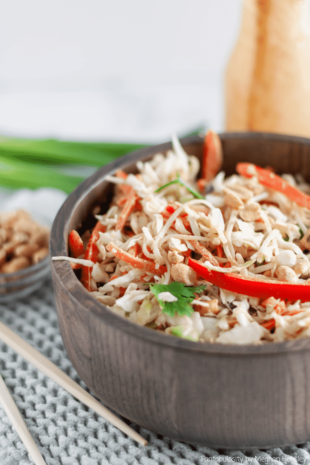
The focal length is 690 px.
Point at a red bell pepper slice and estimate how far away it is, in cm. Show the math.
Position in the image: (91, 255)
Edge pixels: (85, 287), (98, 221)
Size in the image = sqrt((98 - 85)**2 + (287 - 221)**2) = 67 px
Physical size ~ 4.2 cm
Depth = focal length * physical size / size in the image = 690 * 4.2 / 67 = 43.3 cm
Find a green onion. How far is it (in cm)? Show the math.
Position in the image: (182, 184)
Edge pixels: (161, 185), (204, 197)
Size in the image = sqrt((204 - 161)**2 + (197 - 185)**2) = 45 px
Physical size ~ 3.0 cm
Depth = focal length * physical size / size in the image = 690 * 3.0 / 45 = 46.0 cm
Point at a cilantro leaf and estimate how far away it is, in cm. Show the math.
Position in the image: (179, 295)
Edge pixels: (150, 291), (193, 299)
Size in the image = sqrt((193 - 150)**2 + (299 - 291)**2) = 44 px
Physical size ~ 2.5 cm
Depth = focal length * physical size / size in the image = 690 * 2.5 / 44 = 39.2 cm
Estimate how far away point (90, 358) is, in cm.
38.2
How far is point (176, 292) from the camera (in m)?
0.391
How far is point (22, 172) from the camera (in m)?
0.618
